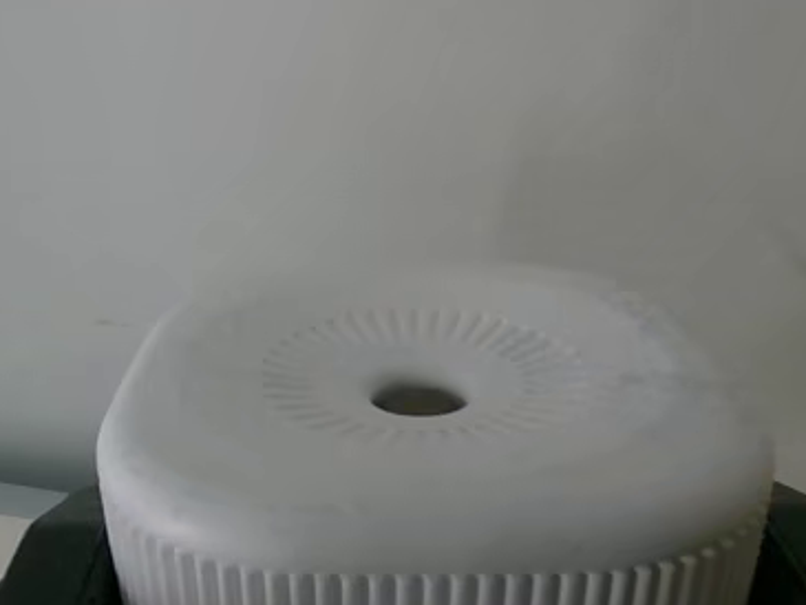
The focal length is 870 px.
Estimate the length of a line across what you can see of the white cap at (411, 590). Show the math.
Physical span ≈ 4.9 cm
Opposite edges: (124, 590), (747, 590)
Span in pixels = 747 - 124 = 623 px
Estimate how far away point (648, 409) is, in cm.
7.0
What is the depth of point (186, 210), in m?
0.174
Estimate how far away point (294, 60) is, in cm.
15.0
